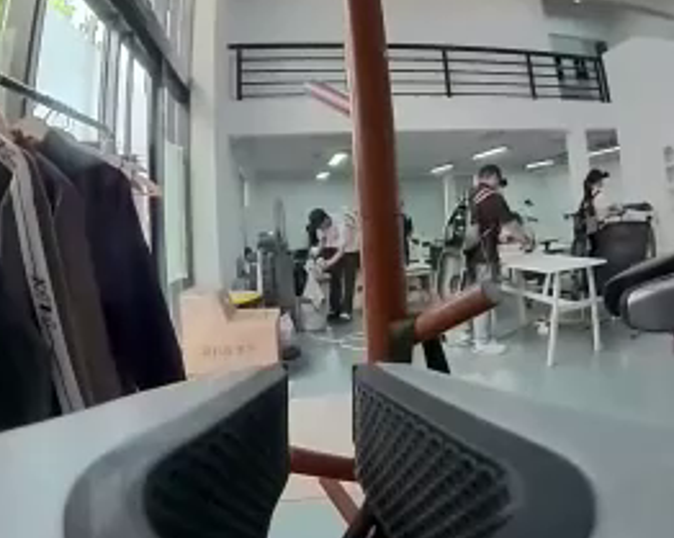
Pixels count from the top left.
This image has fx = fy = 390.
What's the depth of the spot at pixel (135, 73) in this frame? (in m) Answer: 2.19
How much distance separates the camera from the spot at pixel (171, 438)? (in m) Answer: 0.07
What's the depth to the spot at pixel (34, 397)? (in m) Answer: 0.41
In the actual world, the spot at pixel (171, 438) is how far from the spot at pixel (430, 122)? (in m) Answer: 5.30
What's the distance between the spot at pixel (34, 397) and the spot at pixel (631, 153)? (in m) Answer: 6.77
